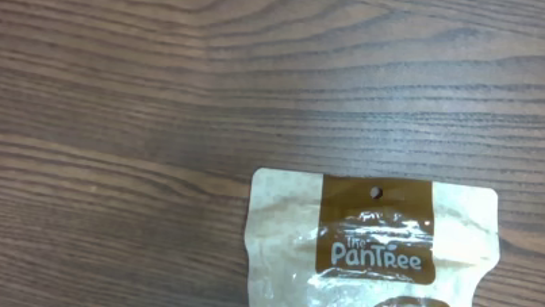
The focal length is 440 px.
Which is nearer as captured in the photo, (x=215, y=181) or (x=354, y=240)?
(x=354, y=240)

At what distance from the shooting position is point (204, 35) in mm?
282

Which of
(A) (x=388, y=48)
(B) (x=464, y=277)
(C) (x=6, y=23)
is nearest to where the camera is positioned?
(B) (x=464, y=277)

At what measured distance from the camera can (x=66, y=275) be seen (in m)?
0.289

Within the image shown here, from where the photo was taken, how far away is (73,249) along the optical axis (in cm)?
28.9

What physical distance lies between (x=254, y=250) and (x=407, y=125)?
0.402 ft

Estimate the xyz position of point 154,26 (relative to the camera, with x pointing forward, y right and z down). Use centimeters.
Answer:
(28.4, -7.1, -7.8)

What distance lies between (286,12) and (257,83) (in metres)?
0.047

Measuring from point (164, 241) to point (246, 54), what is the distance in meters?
0.128

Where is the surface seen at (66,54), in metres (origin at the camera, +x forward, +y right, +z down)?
(0.289, -0.125, -0.060)

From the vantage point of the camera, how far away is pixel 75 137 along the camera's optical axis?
11.35 inches

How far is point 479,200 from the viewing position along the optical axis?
265mm

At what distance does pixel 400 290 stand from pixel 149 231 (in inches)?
6.28

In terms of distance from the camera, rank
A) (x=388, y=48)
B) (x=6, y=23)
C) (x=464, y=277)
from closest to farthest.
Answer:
1. (x=464, y=277)
2. (x=388, y=48)
3. (x=6, y=23)

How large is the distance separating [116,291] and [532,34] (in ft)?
1.015

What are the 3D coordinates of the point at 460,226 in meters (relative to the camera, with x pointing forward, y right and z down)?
(0.261, 0.117, 0.045)

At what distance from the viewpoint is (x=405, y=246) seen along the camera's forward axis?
0.253 meters

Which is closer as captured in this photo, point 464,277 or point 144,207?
point 464,277

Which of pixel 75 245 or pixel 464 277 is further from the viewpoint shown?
pixel 75 245

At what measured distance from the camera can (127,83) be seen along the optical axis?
28.6 cm

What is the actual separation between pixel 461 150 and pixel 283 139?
0.113 m

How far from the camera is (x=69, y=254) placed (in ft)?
0.949

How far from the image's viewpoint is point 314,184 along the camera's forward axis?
0.272 m
